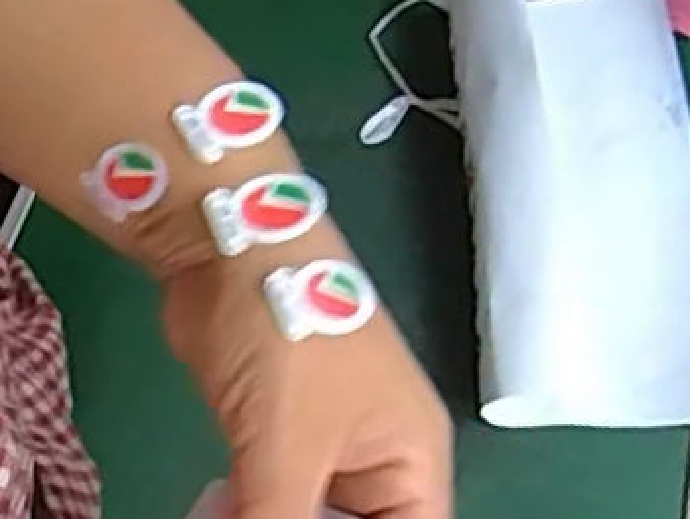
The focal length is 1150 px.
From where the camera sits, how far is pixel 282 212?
1.003 ft

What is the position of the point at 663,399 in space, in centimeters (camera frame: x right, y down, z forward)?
(13.7, 5.9, 52.9)

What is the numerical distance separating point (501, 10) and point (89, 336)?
25.0 centimetres

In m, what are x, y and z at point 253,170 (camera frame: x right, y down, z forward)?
(-0.025, -0.024, 0.308)

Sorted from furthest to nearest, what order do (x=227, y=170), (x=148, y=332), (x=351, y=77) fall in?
(x=351, y=77) → (x=148, y=332) → (x=227, y=170)

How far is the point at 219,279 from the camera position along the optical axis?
0.30 m

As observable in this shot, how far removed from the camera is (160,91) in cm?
32.2

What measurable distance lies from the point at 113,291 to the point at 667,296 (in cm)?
25.6

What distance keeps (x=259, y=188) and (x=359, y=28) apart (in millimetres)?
333

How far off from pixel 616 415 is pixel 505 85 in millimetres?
153

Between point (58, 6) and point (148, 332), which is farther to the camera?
point (148, 332)

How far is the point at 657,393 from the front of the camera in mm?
530

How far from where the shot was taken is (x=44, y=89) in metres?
0.32

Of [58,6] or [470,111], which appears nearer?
[58,6]

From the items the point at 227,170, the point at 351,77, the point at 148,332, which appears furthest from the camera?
the point at 351,77

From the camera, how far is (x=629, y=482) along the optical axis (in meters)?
0.52

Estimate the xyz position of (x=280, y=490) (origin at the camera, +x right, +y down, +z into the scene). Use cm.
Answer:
(-1.6, 5.5, 28.2)

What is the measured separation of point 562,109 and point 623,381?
0.475ft

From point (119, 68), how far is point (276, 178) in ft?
0.19

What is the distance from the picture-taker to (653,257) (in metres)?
0.56

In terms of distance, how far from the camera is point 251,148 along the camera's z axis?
1.010 feet

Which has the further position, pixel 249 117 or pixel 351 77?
pixel 351 77

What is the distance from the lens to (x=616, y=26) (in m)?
0.61
